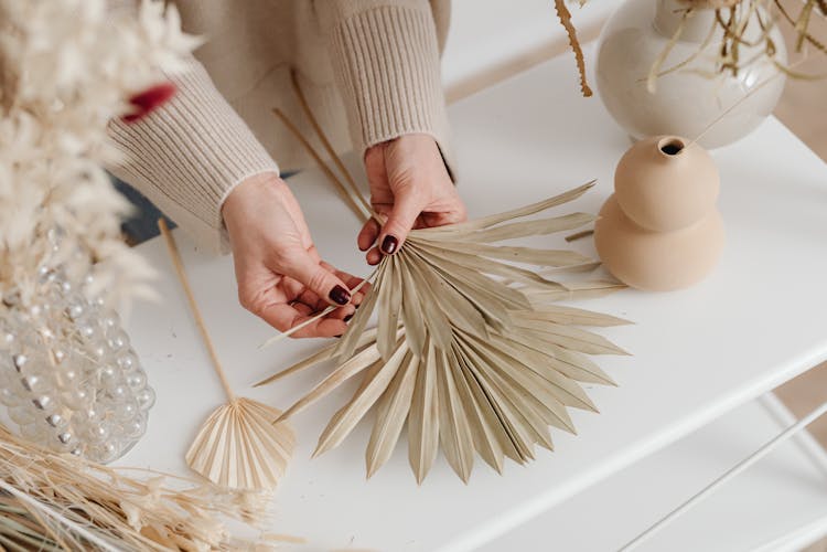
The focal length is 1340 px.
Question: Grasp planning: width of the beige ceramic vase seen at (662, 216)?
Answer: ~10.1 cm

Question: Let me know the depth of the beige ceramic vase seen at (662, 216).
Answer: ~110.2 cm

